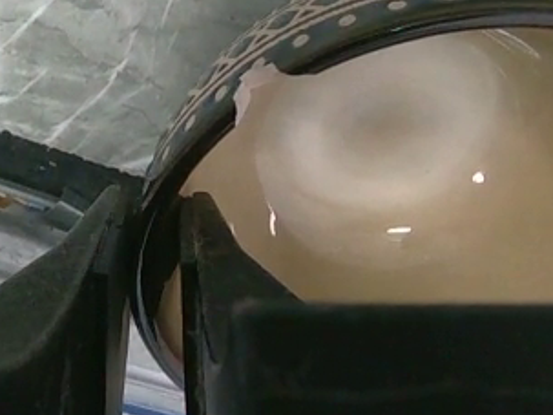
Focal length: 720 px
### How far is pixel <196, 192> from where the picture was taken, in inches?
Roughly 5.4 in.

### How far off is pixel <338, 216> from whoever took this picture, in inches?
Roughly 7.2 in.

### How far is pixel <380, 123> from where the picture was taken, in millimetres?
Roughly 173 mm.

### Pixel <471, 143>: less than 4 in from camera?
No.

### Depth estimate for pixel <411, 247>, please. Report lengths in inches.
Roughly 7.3 in.

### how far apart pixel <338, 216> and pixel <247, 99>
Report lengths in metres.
Roughly 0.069 m.

